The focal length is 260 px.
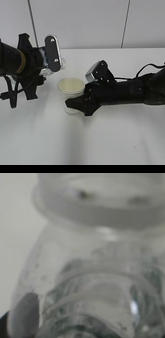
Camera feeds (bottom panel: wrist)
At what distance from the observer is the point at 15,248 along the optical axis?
371 millimetres

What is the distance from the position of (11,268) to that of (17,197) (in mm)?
102

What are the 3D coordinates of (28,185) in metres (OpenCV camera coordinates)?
(-0.072, -0.094, 0.347)

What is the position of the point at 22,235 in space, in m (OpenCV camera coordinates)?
(-0.082, -0.028, 0.360)

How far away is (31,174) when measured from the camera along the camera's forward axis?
34.2 centimetres

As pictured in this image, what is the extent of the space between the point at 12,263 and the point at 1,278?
3.7 cm

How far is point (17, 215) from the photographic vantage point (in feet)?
1.200

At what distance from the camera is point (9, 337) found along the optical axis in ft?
0.280

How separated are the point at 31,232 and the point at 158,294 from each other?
0.604 ft

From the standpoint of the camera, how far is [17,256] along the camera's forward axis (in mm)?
369

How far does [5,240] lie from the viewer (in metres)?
0.387

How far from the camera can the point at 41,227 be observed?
1.101 ft

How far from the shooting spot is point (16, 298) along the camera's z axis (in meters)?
0.372

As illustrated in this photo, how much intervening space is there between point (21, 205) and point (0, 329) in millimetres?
292

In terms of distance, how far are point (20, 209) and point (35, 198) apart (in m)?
0.029

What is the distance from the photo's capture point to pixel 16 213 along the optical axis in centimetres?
36.6

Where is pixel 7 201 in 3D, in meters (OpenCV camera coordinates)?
(-0.110, -0.080, 0.380)
